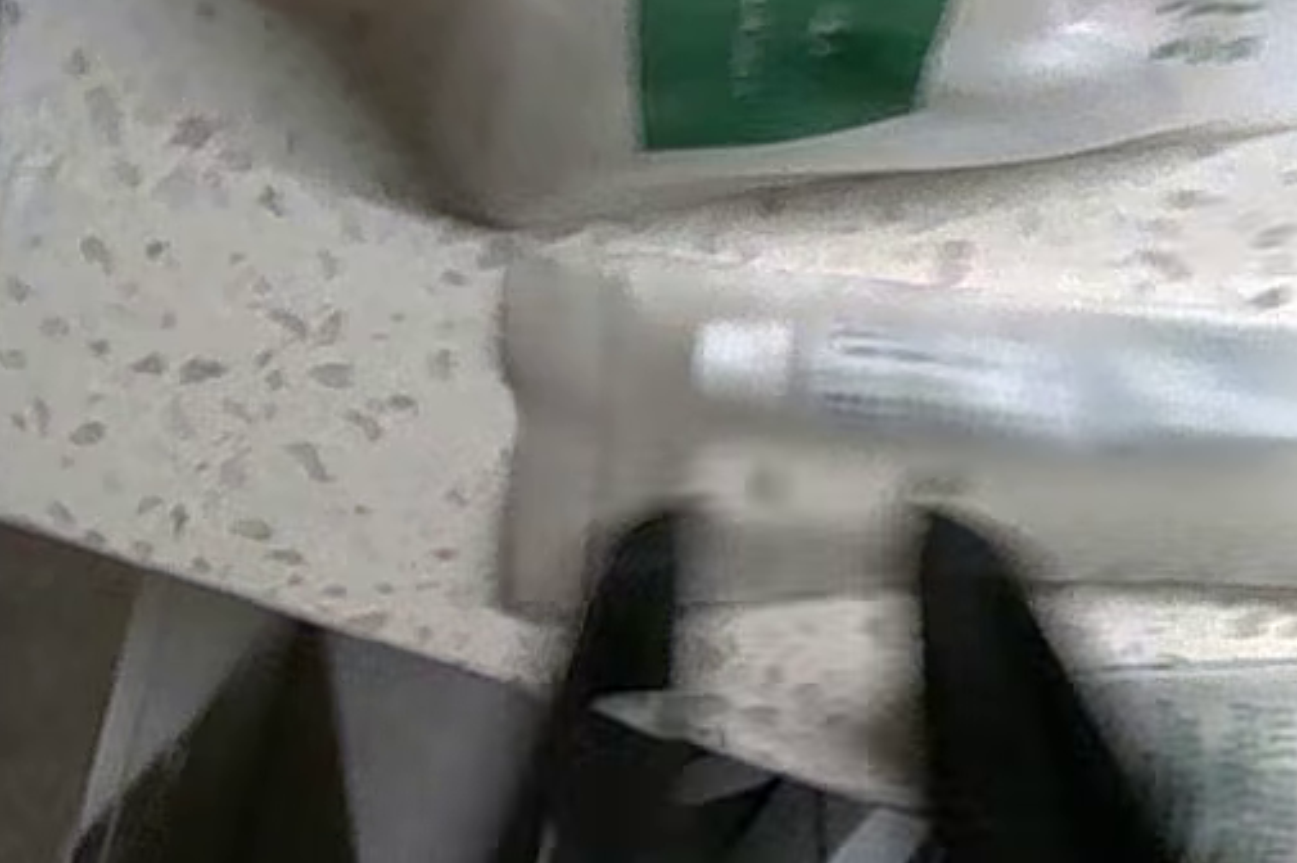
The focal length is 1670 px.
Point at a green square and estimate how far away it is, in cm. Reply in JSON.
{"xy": [794, 8], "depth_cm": 14.7}
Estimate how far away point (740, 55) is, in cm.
15.2
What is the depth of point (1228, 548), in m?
0.19
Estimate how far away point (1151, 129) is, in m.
0.17
